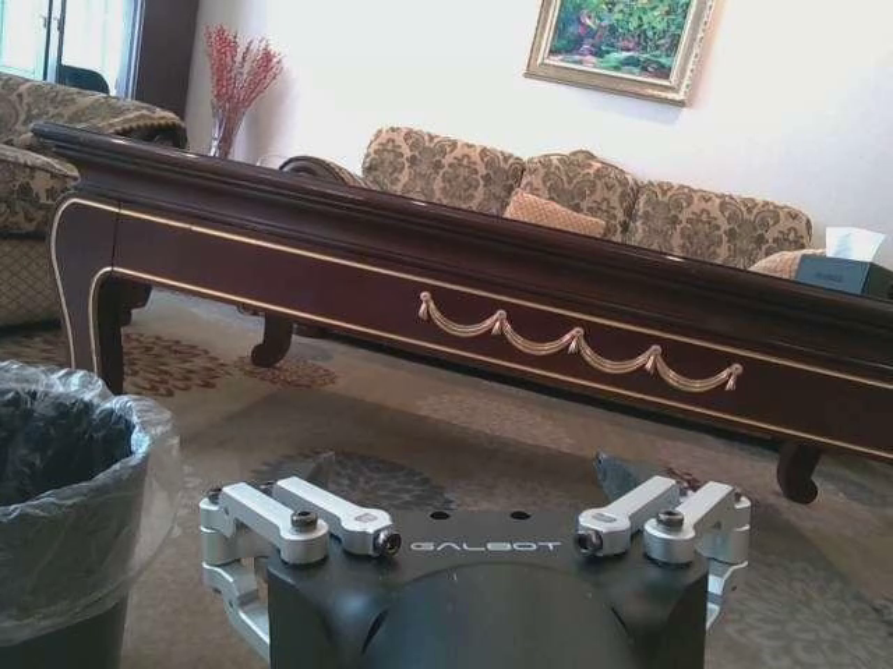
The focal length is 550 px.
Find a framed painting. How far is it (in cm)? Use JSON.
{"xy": [634, 48], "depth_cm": 266.1}
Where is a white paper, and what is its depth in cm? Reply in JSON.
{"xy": [847, 243], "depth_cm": 107.0}
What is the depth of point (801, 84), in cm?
257.5
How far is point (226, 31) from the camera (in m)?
2.727
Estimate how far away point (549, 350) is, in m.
0.785
